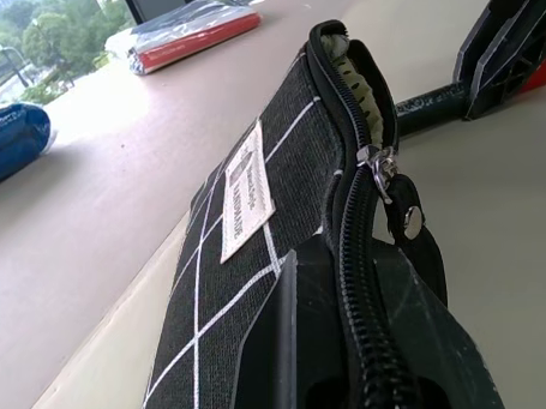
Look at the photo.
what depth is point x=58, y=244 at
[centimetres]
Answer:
30.9 cm
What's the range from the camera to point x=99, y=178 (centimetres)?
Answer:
37.8 cm
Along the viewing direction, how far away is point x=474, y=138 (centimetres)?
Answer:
23.7 cm
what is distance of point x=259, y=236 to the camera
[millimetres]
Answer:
145 mm
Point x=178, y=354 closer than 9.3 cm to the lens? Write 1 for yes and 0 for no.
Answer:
0
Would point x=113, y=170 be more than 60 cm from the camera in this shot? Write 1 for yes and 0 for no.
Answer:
0
